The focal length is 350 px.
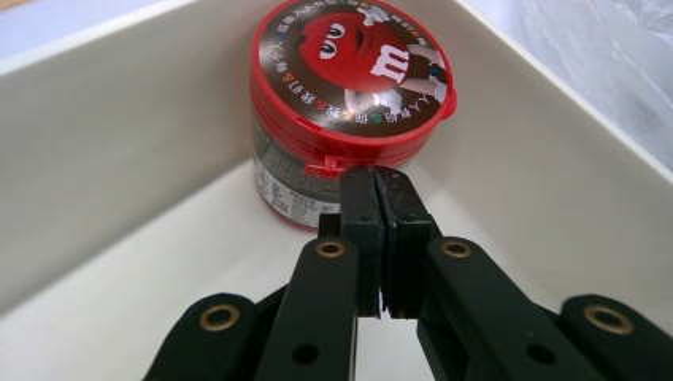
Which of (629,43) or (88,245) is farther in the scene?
(629,43)

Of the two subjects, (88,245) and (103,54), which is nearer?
(103,54)

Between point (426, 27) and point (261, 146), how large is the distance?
0.260ft

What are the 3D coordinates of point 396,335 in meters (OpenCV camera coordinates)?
(0.026, 0.064, 0.153)

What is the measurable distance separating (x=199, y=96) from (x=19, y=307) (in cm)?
11.1

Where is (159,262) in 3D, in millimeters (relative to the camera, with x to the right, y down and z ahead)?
(-77, 31, 150)

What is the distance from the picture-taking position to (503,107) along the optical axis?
5.08 inches

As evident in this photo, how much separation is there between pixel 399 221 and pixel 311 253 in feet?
0.068

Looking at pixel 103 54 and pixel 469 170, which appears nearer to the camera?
pixel 103 54

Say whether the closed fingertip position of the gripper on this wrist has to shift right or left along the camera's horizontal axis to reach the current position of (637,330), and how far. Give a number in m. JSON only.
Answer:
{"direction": "right", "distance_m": 0.038}

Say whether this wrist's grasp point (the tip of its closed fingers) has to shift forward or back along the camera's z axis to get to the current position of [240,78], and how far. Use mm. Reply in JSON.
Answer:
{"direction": "forward", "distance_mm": 23}

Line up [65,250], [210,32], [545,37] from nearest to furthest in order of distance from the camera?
[210,32], [65,250], [545,37]

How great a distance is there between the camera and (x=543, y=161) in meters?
0.129

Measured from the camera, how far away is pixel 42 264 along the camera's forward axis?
132 millimetres

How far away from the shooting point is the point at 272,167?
0.127 meters

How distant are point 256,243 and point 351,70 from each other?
0.090 m

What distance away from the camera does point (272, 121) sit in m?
0.109

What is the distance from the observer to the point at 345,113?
4.11 inches

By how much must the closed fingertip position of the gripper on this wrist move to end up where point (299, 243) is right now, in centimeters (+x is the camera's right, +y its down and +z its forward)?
(-2.7, 2.3, 5.0)

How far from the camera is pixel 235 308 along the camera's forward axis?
6.1 centimetres

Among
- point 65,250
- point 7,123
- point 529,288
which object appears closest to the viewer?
point 7,123

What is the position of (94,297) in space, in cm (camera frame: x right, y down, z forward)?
(-10.0, 4.4, 14.1)

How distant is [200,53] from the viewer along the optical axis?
113mm

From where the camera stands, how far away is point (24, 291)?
13.4 cm

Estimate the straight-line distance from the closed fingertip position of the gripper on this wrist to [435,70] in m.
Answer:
0.049

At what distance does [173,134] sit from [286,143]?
5.2cm

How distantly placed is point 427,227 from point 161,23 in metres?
0.091
